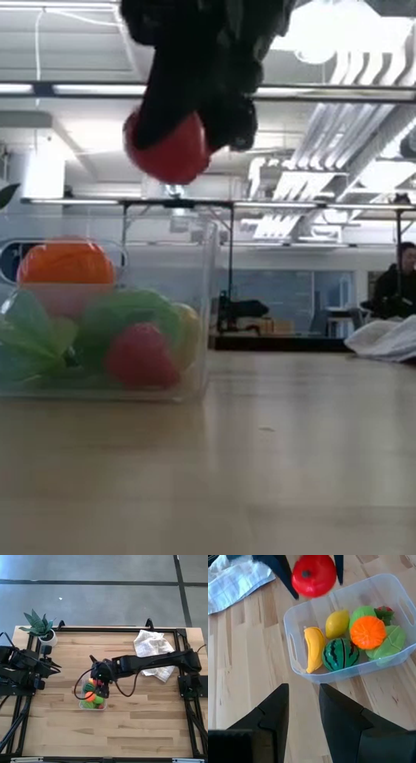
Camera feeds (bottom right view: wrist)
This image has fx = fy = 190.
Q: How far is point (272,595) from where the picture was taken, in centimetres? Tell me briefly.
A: The depth is 49.6 centimetres.
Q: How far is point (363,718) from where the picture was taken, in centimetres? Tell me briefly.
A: The depth is 6.9 centimetres.
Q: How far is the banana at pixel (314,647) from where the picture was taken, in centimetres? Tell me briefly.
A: The depth is 34.3 centimetres.
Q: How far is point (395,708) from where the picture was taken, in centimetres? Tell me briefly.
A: The depth is 31.0 centimetres.
